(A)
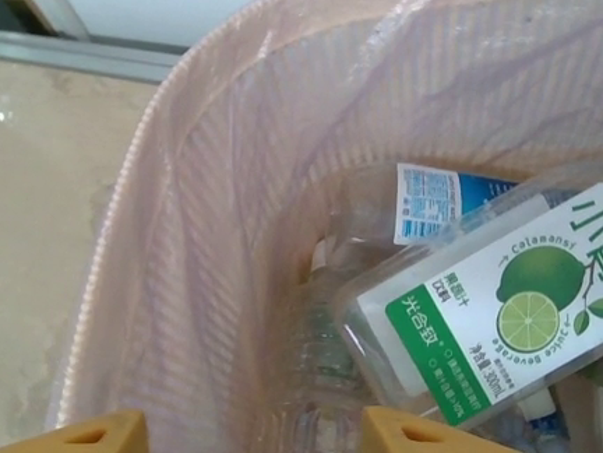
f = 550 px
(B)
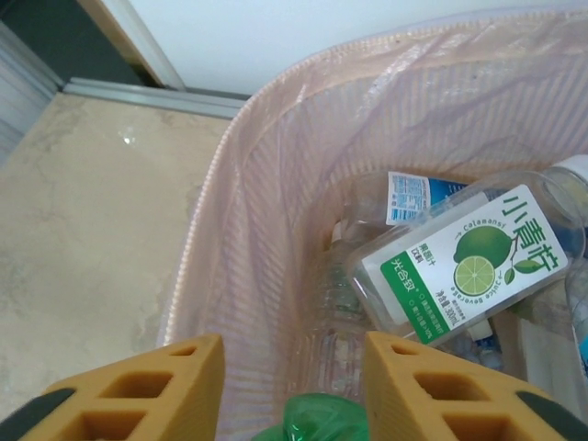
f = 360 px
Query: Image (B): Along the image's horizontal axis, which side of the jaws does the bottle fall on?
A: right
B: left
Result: A
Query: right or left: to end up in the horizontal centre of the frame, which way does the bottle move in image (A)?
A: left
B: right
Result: A
